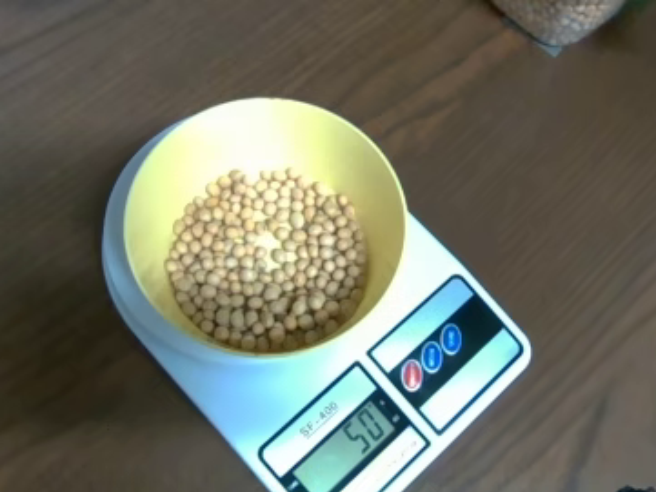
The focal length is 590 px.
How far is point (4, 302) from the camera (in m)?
0.315
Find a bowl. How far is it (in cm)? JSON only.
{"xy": [253, 135], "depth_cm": 28.2}
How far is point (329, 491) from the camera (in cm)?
28.3
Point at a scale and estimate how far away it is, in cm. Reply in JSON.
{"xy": [337, 420], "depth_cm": 29.0}
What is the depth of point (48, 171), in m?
0.340
